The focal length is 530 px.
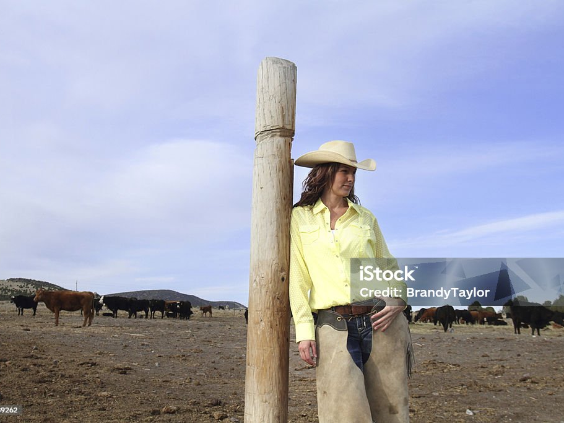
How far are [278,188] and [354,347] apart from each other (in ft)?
4.20

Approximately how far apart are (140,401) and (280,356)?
4.07 meters

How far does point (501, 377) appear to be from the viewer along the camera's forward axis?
1013 centimetres

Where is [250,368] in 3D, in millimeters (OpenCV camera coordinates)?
(-233, 1164, 3898)

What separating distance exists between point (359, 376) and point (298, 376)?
6.80 m

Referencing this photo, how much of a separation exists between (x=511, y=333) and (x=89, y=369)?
575 inches

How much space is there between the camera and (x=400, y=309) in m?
3.52

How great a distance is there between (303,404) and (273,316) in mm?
4239

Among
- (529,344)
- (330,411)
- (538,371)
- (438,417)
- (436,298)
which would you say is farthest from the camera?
(529,344)

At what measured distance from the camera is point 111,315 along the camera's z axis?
23833 mm

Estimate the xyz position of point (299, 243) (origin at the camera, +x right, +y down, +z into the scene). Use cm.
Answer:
(12, 22, 373)

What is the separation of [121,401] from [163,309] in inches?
735

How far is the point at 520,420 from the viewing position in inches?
280

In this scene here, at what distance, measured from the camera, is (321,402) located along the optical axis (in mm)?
3462

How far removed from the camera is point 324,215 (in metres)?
3.71

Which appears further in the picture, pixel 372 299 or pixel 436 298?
pixel 436 298

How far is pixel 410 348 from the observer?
3.65 meters

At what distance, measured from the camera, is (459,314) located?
80.2ft

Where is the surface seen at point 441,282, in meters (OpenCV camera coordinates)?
(1.51, 0.68, 4.99)

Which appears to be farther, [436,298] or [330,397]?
[436,298]

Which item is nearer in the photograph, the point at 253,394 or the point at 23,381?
the point at 253,394

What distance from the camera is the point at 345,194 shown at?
3758mm

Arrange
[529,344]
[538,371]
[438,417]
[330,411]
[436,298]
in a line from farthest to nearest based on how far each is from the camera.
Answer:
[529,344]
[538,371]
[438,417]
[436,298]
[330,411]
